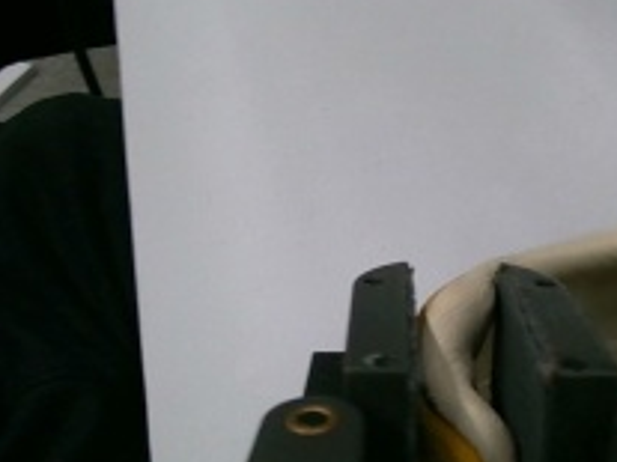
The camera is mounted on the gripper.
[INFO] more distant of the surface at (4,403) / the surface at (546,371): The surface at (4,403)
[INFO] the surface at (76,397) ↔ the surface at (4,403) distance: 2.7 cm
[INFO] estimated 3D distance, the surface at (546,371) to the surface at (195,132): 19.5 cm
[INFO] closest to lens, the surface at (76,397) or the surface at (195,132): The surface at (195,132)
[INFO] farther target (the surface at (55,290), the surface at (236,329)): The surface at (55,290)
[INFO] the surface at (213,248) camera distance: 20.6 cm
